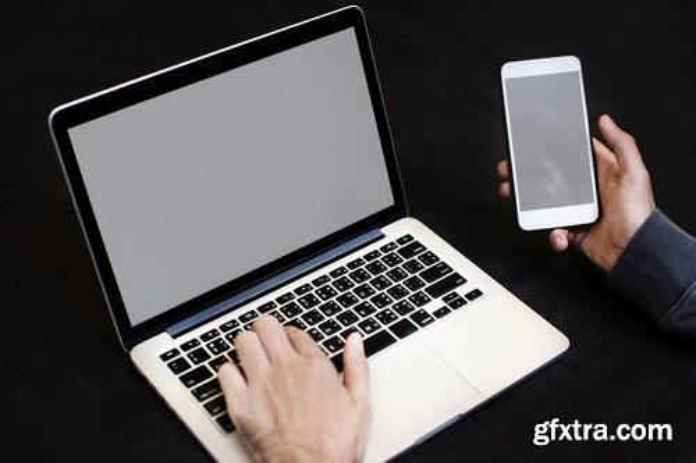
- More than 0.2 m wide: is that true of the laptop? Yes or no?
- yes
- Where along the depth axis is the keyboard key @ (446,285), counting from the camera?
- about 1.22 m
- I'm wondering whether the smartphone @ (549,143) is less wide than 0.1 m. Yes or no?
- yes
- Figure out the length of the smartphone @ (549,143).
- about 0.14 m
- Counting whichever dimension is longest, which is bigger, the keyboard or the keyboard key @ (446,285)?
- the keyboard
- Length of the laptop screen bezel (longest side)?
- about 0.27 m
